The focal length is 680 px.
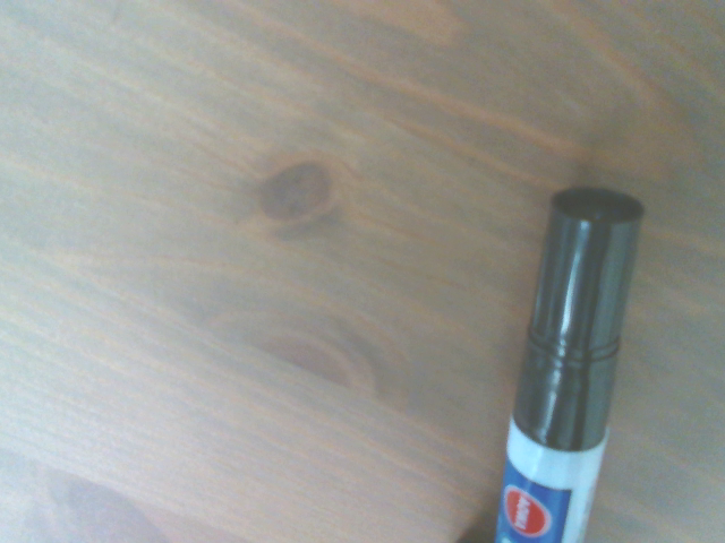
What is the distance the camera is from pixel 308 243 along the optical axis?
0.109 meters

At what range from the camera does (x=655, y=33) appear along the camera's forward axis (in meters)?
0.093

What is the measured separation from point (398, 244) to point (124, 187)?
0.140 ft

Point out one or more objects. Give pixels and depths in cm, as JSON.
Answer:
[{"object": "black cap", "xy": [578, 318], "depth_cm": 10.1}]

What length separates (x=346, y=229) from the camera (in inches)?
4.23

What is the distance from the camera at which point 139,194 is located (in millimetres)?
105

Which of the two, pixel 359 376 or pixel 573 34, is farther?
pixel 359 376

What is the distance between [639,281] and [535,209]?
22 millimetres

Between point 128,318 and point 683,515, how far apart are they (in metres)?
0.112

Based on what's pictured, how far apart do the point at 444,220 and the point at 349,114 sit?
0.072 ft

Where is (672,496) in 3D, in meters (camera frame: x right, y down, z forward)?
(0.060, 0.045, 0.134)

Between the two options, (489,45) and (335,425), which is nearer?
(489,45)

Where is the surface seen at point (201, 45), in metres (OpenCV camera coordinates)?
(-0.022, -0.030, 0.094)

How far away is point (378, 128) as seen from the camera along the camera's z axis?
0.326 feet

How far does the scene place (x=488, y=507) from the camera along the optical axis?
0.136 m

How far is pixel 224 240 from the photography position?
109 millimetres

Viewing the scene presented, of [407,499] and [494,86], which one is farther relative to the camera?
[407,499]

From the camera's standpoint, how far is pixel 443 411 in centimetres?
12.5
